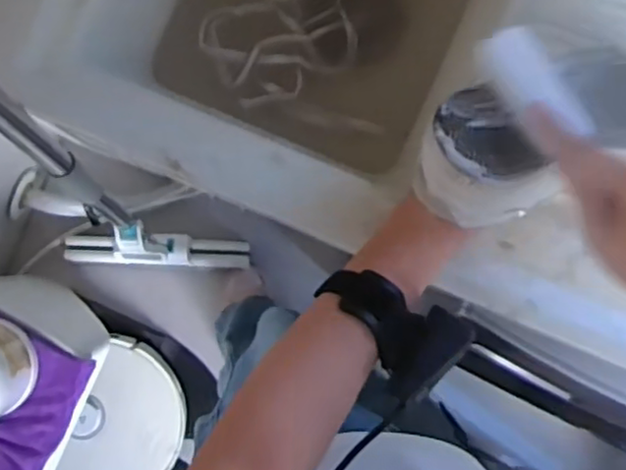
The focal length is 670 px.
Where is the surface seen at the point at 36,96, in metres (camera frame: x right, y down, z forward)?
(-0.227, -0.114, 0.529)

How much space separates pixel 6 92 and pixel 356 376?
0.346m

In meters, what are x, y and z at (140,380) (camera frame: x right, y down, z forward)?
(-0.361, 0.303, 1.367)

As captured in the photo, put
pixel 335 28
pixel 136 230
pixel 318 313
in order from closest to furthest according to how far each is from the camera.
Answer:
1. pixel 318 313
2. pixel 335 28
3. pixel 136 230

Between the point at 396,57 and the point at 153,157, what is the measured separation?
321 millimetres

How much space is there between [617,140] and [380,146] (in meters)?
0.255

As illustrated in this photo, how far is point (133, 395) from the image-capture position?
1.369 m

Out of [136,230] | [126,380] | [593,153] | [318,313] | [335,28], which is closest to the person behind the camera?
[593,153]

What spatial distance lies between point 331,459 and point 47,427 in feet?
2.275

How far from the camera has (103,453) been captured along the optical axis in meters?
1.352

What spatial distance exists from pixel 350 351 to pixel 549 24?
1.067 ft

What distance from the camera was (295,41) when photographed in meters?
0.717

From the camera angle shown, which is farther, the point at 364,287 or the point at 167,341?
the point at 167,341

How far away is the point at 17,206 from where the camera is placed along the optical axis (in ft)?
4.262

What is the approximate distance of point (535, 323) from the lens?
0.559m

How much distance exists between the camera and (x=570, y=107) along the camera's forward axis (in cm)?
43.9

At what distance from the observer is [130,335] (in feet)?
4.423

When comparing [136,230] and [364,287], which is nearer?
[364,287]

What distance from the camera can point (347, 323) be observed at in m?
0.456

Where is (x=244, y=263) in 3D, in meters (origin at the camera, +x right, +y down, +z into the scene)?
(-0.145, 0.059, 1.394)

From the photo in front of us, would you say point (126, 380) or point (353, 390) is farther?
point (126, 380)

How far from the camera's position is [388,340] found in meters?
0.465

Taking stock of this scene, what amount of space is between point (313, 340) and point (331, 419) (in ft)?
0.171
